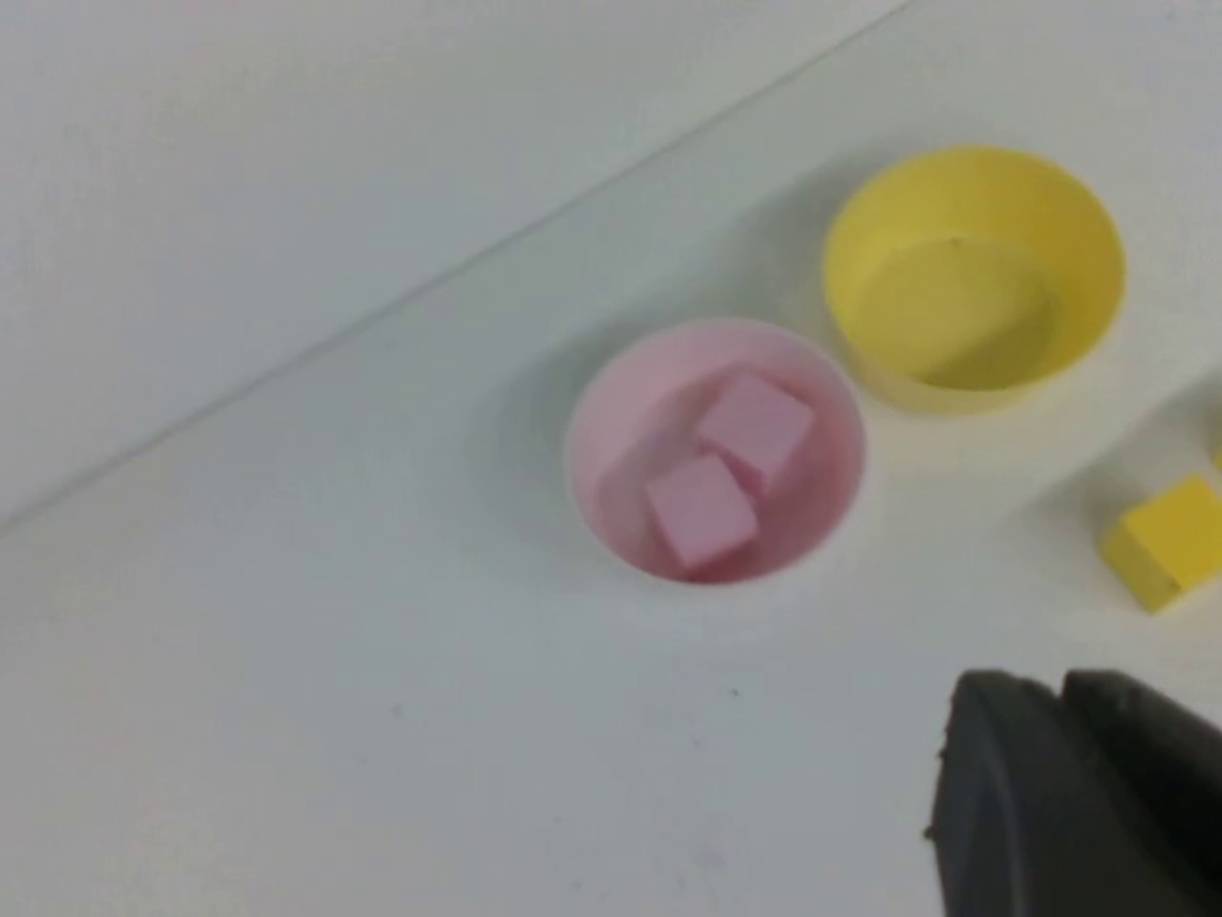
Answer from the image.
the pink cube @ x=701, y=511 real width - 3.8 cm
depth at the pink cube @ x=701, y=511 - 47.7 cm
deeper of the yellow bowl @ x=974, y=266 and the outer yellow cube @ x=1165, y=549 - The yellow bowl
